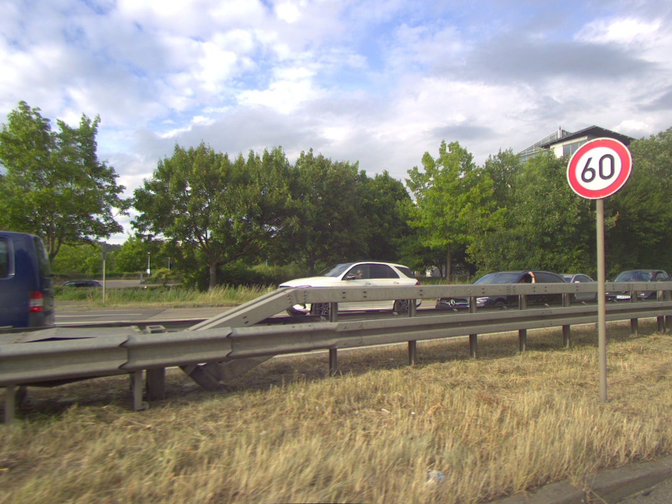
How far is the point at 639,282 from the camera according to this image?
947 cm

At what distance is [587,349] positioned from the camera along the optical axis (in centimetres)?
724

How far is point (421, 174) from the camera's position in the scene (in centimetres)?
3744

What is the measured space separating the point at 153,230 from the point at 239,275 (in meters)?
7.63

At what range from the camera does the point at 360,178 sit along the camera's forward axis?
44903 mm

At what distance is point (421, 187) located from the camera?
3736 cm

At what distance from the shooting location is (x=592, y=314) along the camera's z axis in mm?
8057

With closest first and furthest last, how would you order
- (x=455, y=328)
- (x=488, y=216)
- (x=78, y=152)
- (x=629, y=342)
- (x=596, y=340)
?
1. (x=455, y=328)
2. (x=629, y=342)
3. (x=596, y=340)
4. (x=78, y=152)
5. (x=488, y=216)

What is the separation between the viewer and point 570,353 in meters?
6.59

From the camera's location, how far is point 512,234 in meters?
32.2

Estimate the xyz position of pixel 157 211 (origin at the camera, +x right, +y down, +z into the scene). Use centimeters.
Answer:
(-1061, -230, 2423)

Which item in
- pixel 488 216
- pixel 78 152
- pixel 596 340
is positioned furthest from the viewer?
pixel 488 216

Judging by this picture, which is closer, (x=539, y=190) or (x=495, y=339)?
(x=495, y=339)

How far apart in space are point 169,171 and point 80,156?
5.48 meters

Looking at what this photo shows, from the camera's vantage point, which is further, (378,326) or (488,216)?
(488,216)

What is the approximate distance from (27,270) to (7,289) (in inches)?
15.6

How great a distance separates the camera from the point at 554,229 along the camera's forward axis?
34.5 meters

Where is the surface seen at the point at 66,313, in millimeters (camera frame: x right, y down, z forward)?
(-3883, 845, 5856)

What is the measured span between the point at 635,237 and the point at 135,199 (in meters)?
42.6

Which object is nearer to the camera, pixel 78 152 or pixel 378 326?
pixel 378 326

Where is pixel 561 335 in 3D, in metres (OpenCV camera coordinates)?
(4.46, 1.59, 8.30)

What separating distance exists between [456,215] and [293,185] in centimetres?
1438

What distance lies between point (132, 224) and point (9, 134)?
1021 centimetres
